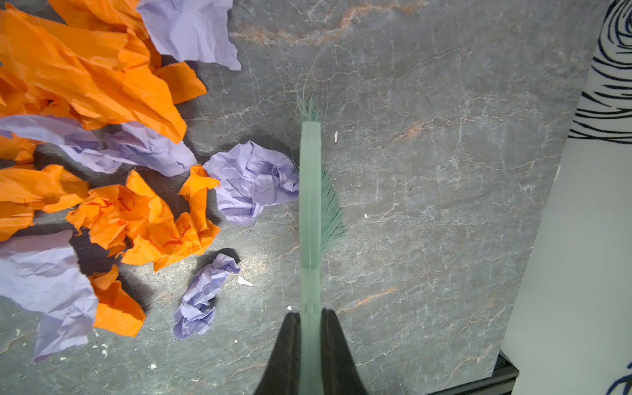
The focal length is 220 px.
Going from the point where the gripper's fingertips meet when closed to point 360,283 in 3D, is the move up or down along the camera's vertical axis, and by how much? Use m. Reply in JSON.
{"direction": "down", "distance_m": 0.040}

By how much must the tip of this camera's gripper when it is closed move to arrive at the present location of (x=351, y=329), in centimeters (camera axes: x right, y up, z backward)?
(5.0, -9.2, -15.9)

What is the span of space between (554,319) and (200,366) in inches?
19.67

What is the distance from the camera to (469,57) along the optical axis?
22.5cm

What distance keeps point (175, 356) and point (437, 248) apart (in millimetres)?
295

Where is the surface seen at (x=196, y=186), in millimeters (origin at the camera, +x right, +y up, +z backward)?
(-86, 7, -169)

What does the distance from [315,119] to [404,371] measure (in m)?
0.326

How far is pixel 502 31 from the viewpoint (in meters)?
0.230

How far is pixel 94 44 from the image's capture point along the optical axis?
12.3 cm

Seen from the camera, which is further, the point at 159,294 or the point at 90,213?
the point at 159,294

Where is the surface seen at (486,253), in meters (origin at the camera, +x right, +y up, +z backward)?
(0.239, -0.071, -0.297)

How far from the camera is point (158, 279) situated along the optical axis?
0.597ft

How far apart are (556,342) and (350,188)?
420 mm

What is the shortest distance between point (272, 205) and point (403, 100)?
0.157m

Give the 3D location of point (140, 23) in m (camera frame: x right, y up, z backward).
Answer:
(-0.103, 0.099, -0.135)

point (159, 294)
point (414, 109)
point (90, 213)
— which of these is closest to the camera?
point (90, 213)

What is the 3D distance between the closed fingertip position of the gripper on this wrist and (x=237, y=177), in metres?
0.120

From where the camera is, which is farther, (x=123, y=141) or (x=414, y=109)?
(x=414, y=109)

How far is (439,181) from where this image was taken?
0.811ft

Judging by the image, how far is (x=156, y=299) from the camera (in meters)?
0.184

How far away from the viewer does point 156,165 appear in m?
0.162

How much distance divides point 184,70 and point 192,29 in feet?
0.080

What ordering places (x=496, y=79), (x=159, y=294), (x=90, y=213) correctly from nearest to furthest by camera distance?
(x=90, y=213) < (x=159, y=294) < (x=496, y=79)

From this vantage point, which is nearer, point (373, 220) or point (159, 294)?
point (159, 294)

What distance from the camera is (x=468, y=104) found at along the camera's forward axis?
0.237m

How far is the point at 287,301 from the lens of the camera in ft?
0.725

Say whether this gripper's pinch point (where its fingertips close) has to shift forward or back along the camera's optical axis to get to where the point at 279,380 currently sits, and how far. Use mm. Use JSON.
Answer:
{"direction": "back", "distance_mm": 34}
